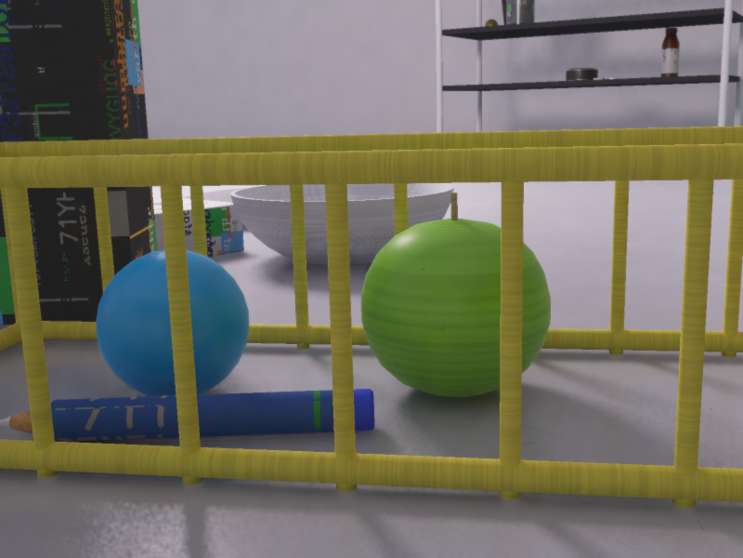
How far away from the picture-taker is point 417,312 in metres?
0.282

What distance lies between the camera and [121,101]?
0.421 meters

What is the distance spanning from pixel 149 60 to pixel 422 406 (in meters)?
3.789

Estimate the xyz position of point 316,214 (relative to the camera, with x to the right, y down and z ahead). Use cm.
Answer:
(-3.5, -4.1, 52.9)

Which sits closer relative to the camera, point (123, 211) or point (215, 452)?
point (215, 452)

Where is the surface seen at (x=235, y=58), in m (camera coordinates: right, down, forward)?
(-0.582, -0.944, 3.548)

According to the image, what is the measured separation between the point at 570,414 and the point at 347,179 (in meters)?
0.129

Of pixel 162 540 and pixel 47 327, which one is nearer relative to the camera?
pixel 162 540

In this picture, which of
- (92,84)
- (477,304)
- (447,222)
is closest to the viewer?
(477,304)

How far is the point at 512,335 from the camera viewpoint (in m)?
0.220

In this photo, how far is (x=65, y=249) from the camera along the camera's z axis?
0.431 m

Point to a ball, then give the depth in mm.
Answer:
[148,325], 288 mm

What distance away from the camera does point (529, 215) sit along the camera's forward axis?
0.817 meters

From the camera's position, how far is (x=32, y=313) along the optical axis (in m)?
0.242

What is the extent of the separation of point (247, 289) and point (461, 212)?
38.9 cm

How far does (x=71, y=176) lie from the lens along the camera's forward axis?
0.751 ft

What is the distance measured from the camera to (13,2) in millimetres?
406

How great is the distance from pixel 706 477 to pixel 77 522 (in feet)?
0.552
